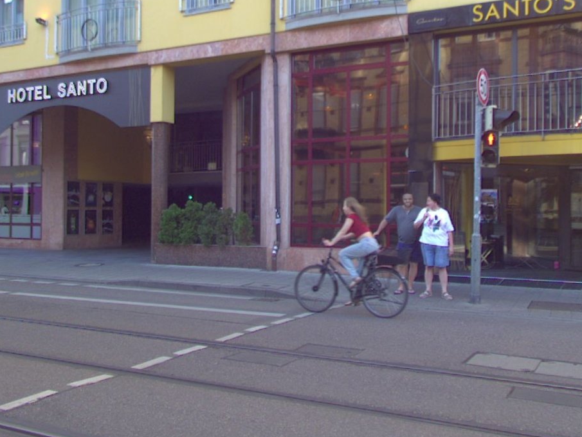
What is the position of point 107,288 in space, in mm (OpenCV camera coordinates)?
(-3759, 1367, 13038)

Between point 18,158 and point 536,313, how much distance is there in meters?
18.8

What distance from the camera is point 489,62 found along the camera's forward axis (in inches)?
500

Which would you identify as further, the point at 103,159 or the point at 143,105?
the point at 103,159

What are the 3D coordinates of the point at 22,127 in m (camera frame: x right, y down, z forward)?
(-9.53, -3.14, 22.43)

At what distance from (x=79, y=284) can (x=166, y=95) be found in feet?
17.0

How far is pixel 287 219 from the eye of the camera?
1439 cm

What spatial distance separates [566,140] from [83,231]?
1642 centimetres

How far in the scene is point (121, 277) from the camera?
14.4 m

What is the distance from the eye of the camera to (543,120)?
1221 centimetres

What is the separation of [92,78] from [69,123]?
5087mm

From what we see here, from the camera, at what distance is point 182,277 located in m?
13.8

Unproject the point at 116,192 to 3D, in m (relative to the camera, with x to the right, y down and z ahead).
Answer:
(-6.52, -0.94, 23.73)

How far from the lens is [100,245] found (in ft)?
75.2

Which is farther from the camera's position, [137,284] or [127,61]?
[127,61]

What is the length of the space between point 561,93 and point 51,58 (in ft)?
42.9

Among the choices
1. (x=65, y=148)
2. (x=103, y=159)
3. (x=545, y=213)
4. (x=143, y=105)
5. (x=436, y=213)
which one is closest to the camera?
(x=436, y=213)

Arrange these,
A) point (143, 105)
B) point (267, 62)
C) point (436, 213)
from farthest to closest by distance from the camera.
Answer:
point (143, 105) → point (267, 62) → point (436, 213)

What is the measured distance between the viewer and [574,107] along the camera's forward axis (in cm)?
1188

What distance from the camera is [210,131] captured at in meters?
28.5

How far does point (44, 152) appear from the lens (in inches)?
858

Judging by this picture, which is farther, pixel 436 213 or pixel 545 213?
pixel 545 213

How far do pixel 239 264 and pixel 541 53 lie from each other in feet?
25.4
